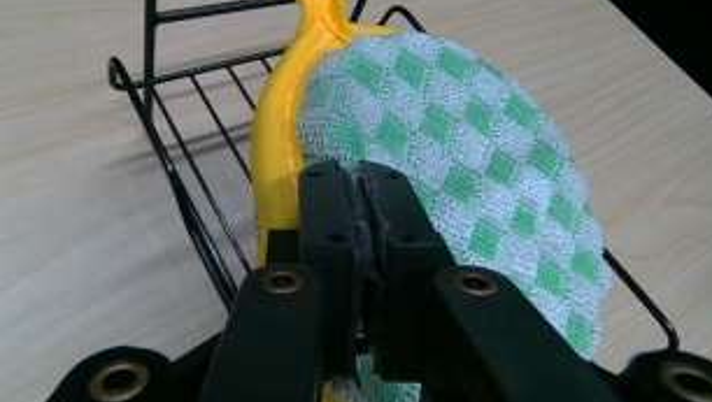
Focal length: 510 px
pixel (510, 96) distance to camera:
175 mm
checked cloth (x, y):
(464, 145)
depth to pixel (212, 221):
214 mm
